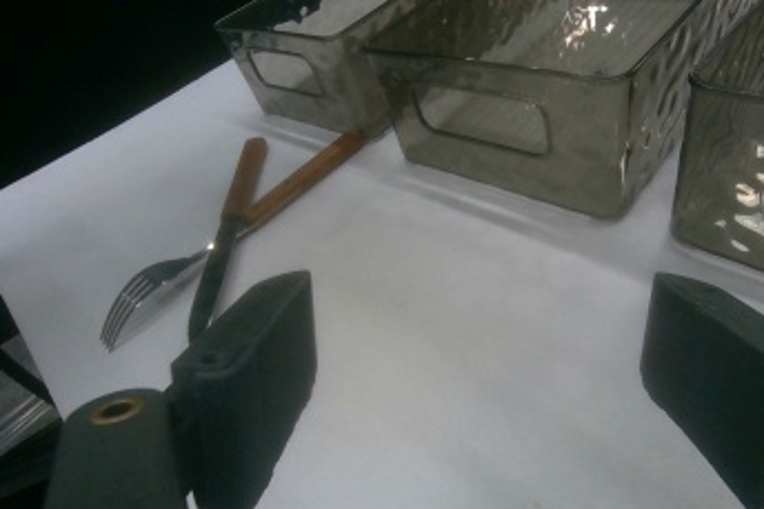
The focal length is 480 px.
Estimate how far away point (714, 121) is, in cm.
16.9
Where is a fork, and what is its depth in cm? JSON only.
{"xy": [158, 283], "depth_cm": 27.3}
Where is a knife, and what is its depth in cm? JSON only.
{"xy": [249, 165], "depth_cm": 34.6}
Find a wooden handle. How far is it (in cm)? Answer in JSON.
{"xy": [345, 147], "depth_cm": 33.4}
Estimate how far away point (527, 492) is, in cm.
16.5
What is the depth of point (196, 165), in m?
0.384
